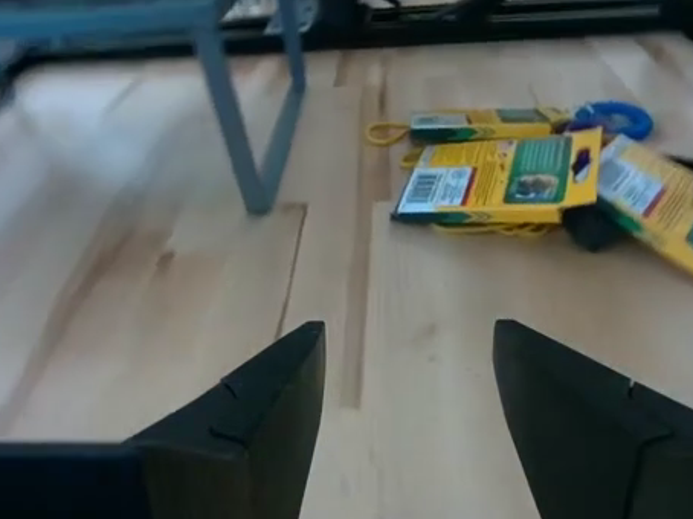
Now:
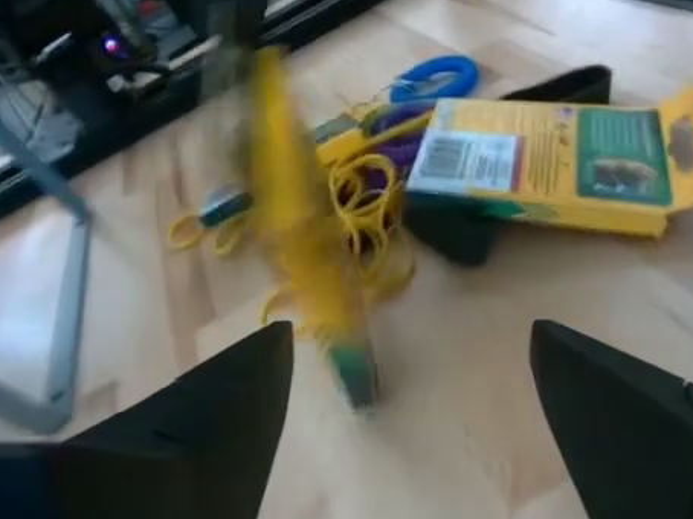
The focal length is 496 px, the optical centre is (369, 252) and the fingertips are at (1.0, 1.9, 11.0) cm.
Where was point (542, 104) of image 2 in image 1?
out of view
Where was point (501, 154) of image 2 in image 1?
[646, 190]
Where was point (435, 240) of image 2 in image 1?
[571, 223]
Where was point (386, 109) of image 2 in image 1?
[572, 120]
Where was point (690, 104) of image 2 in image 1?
out of view
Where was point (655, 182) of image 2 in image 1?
out of view
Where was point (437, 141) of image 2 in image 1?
[606, 160]
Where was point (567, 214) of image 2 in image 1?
[671, 248]
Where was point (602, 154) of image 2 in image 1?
out of view
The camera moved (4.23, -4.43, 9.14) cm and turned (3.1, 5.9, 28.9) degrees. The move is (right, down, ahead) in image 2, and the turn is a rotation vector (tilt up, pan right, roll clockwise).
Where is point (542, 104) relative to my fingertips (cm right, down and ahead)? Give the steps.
In image 1: out of view, so can't triangulate
Estimated depth ≈ 22.6 cm
Right of the camera = (x − centre x) × depth ÷ focal length = (542 − 369) × 22.6 ÷ 496 = 7.9 cm
Down from the camera = (y − centre y) × depth ÷ focal length = (104 − 252) × 22.6 ÷ 496 = -6.7 cm
Offset = (right, down, depth) − fingertips = (7.9, -6.7, 22.6) − (1.0, 1.9, 11.0) = (6.9, -8.6, 11.6) cm
Is that point where the fingertips would close? no
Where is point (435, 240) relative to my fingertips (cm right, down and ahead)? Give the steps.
In image 1: (571, 223)
Lens distortion: small
Corrected for the turn = (571, 223) rotated by (-3.1, -5.9, -28.9) degrees = (484, 171)
Parallax in y = 171 − 240 = -69 px
Pixels from centre = 171 − 252 = -81 px
Depth = (focal length × move down − pixels from centre × move ahead) ÷ parallax = (496 × (-4.43) − (-81) × 9.14) ÷ (-69) = (-2197.28 − (-740.34)) ÷ (-69) = -1456.94 ÷ (-69) = 21.1 cm
Right of the camera = (x − centre x) × depth ÷ focal length = (435 − 369) × 21.1 ÷ 496 = 2.8 cm
Down from the camera = (y − centre y) × depth ÷ focal length = (240 − 252) × 21.1 ÷ 496 = -0.5 cm
Offset = (right, down, depth) − fingertips = (2.8, -0.5, 21.1) − (1.0, 1.9, 11.0) = (1.8, -2.4, 10.1) cm
Is that point where the fingertips would close? no
